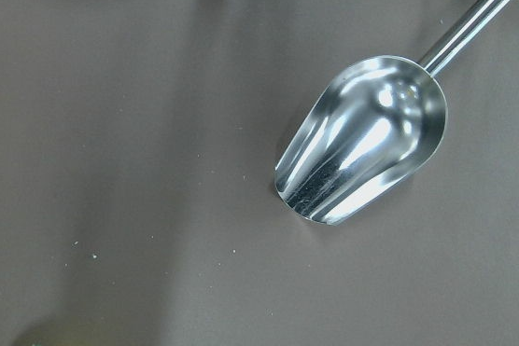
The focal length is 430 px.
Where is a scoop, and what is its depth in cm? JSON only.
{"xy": [372, 129], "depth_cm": 34.7}
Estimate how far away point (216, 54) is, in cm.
37.7
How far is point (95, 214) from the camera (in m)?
0.37
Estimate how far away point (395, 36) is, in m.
0.38
